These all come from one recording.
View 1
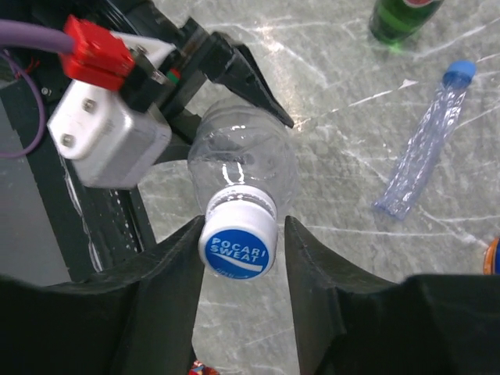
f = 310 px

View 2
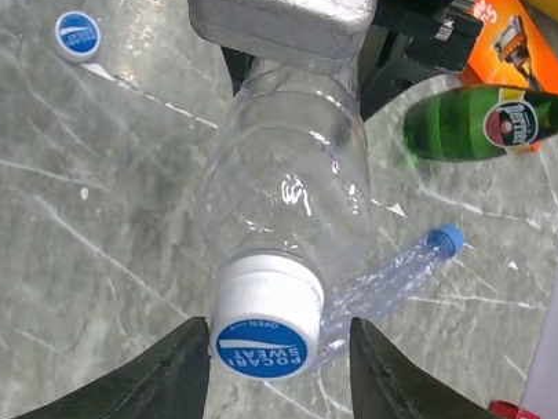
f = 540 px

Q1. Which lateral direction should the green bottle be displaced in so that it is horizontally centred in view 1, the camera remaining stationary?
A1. left

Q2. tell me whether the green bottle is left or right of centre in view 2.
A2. right

